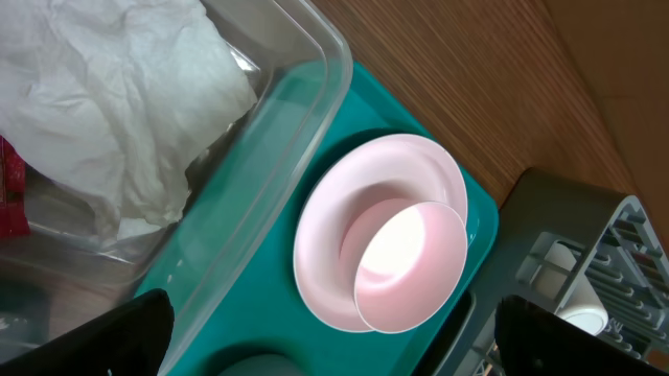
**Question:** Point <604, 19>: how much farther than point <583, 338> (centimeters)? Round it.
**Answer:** 27 cm.

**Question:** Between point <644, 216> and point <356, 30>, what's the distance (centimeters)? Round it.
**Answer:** 36 cm.

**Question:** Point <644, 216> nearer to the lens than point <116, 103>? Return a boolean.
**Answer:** False

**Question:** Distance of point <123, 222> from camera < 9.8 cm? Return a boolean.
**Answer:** False

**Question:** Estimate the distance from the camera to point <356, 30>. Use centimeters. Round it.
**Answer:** 27 cm.

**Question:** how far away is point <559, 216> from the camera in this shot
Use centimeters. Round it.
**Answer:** 36 cm.

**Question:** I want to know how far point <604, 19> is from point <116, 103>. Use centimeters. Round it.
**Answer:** 43 cm.

